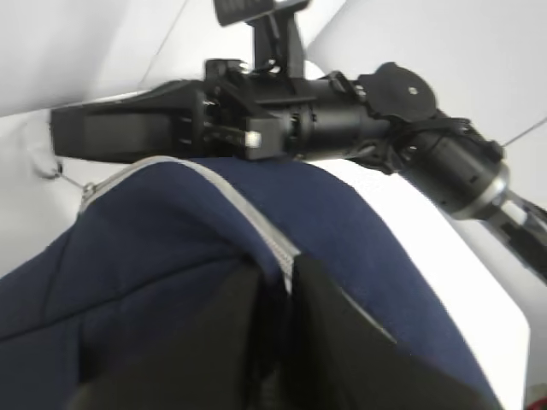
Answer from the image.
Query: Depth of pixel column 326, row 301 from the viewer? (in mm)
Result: That's 90 millimetres.
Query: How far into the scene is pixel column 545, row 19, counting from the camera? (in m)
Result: The depth is 0.589 metres.
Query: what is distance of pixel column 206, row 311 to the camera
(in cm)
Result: It's about 8.4 centimetres away.
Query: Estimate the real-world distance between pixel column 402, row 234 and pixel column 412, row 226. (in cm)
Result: It comes to 4.2 centimetres.
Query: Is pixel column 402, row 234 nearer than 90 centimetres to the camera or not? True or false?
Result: true
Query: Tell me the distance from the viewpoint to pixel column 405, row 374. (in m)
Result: 0.063 metres from the camera.
